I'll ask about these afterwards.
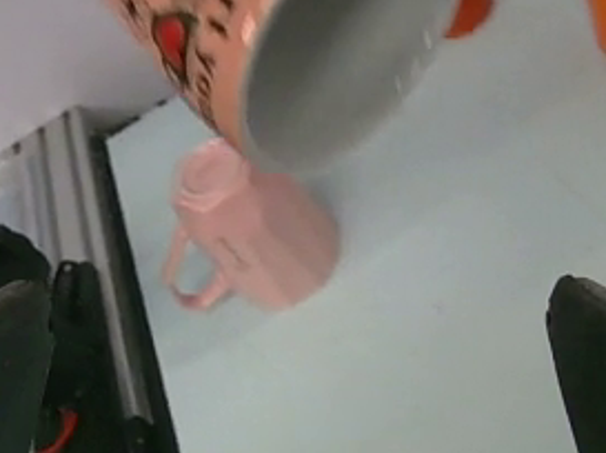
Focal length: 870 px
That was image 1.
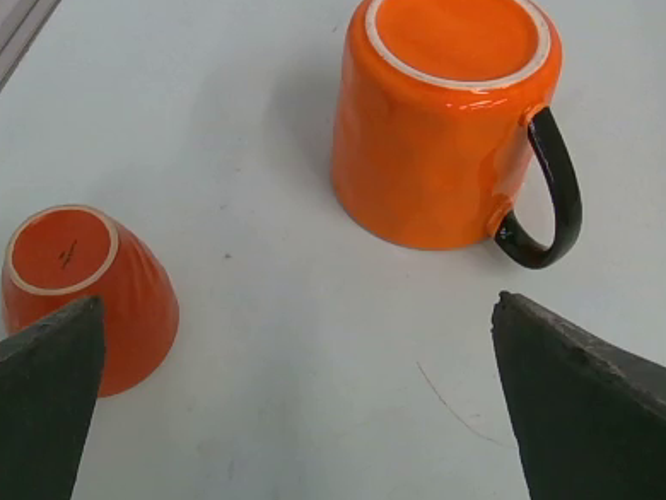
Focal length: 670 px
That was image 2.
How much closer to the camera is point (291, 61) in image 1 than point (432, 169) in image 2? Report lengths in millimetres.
59 mm

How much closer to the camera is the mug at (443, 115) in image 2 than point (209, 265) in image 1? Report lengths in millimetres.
423 mm

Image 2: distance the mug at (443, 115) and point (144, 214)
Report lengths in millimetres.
142 mm

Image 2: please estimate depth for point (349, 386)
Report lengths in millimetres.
256 mm

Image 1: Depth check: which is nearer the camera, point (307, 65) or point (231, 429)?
point (307, 65)

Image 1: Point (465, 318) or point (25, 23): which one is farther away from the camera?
point (25, 23)

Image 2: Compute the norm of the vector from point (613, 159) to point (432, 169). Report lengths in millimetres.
127 mm

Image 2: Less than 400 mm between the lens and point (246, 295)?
yes

